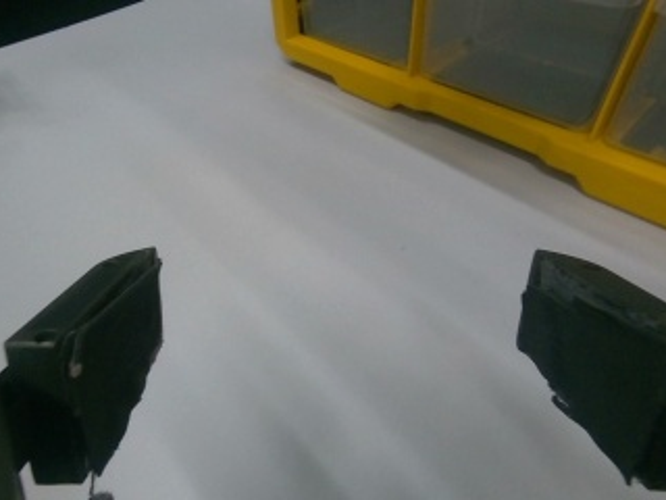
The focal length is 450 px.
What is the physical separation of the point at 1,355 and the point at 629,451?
0.778 ft

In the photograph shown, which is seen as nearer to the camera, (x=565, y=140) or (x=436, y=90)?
(x=565, y=140)

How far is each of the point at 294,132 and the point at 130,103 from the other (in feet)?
0.50

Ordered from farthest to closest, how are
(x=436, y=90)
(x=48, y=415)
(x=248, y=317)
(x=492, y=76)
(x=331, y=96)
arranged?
(x=331, y=96)
(x=436, y=90)
(x=492, y=76)
(x=248, y=317)
(x=48, y=415)

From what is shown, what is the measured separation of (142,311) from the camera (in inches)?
3.13

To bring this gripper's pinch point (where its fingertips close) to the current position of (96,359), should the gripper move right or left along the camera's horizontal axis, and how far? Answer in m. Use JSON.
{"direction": "left", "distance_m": 0.035}

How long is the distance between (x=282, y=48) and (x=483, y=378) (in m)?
0.31

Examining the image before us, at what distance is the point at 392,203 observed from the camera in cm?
26.2

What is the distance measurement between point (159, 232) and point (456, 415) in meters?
0.18

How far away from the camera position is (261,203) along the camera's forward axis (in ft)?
0.88

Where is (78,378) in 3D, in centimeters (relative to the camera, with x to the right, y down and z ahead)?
(-3.6, 1.8, 6.1)

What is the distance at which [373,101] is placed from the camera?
1.105 feet

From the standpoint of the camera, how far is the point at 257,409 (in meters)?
0.18

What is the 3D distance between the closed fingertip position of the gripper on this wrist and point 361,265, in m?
0.12

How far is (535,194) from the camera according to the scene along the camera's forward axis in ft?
0.86

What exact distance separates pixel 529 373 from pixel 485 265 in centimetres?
5.8

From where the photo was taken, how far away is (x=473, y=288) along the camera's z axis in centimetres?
21.8

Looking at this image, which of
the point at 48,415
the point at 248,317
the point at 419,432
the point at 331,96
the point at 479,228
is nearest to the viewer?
the point at 48,415

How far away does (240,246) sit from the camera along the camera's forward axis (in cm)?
24.2

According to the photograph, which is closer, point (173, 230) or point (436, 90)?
point (173, 230)

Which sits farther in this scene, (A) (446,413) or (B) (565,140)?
(B) (565,140)

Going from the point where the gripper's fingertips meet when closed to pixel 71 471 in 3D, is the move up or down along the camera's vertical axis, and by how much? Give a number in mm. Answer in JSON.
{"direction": "down", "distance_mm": 27}

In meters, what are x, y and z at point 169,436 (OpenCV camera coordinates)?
(-0.064, 0.073, 0.172)

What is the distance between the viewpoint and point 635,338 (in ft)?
0.23

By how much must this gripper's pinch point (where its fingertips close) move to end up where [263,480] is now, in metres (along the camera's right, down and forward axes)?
(-0.024, 0.076, 0.048)

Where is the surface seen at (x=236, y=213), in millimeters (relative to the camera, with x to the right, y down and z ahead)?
(-57, -21, 261)

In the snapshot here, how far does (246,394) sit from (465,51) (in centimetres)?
23.2
